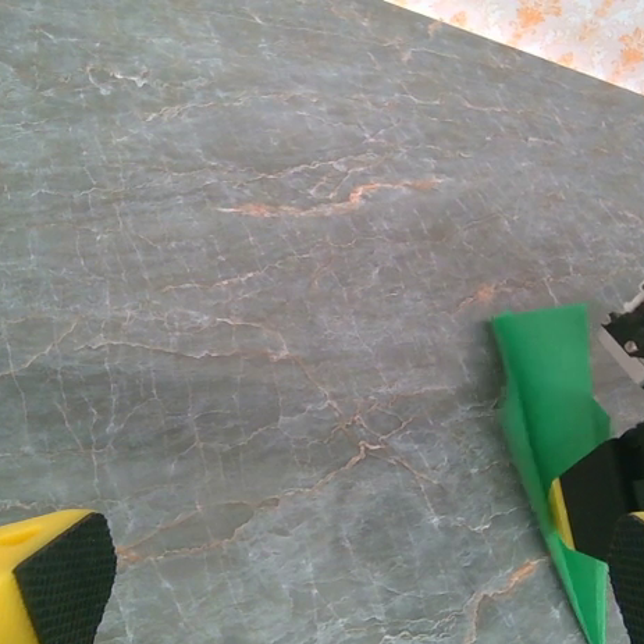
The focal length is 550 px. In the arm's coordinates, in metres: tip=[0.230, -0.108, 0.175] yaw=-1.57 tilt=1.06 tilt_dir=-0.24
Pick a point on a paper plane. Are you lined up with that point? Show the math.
Paper plane: at (545, 383)
Where the gripper would land, going straight down: (212, 617)
Offset right in the image ≈ 0.185 m
Offset up in the image ≈ 0.135 m
Image right, in the arm's axes = (cos(yaw), sin(yaw)) = (cos(-1.57), sin(-1.57)) = (0.001, -1.000)
Image up, in the arm's axes = (-sin(yaw), cos(yaw)) = (1.000, 0.001)
Move = offset right * image right + offset up * image up = 0.185 * (0.001, -1.000) + 0.135 * (1.000, 0.001) = (0.135, -0.185) m
New position = tip + move = (0.230, -0.108) + (0.135, -0.185) = (0.365, -0.293) m
Distance to move = sqrt(0.135^2 + (-0.185)^2) = 0.229 m
Lined up (within 0.02 m)? 0.229 >= 0.02, so no
